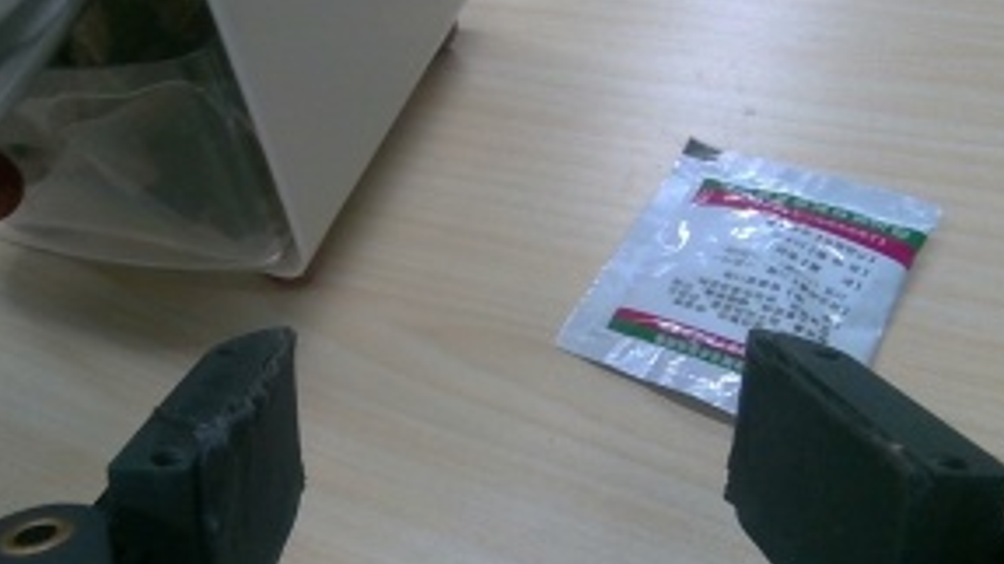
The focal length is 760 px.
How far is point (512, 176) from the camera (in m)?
0.237
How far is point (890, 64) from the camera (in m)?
0.251
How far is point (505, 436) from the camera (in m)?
0.179
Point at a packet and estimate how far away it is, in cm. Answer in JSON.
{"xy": [774, 246], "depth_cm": 19.6}
